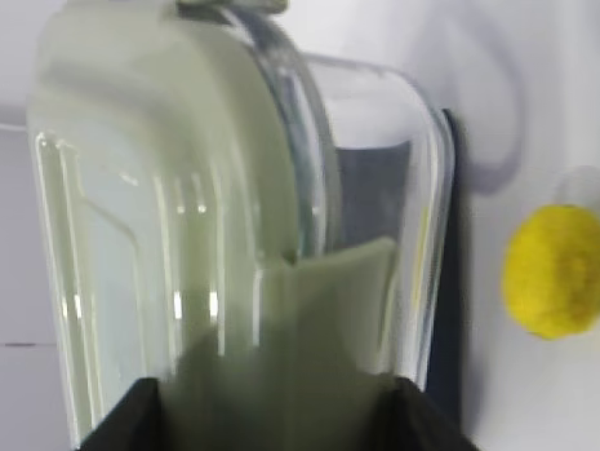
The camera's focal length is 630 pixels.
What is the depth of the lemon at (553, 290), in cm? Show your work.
Actual span ≈ 6.8 cm
Edges: (544, 337), (570, 206)
Span in the image = √((570 − 544)² + (337 − 206)²) = 134 px
Distance from the camera = focal length × actual span ÷ span in the image = 630 × 6.8 ÷ 134 = 32.0 cm
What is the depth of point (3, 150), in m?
1.082
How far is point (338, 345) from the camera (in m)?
0.097
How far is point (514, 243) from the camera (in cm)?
32.9
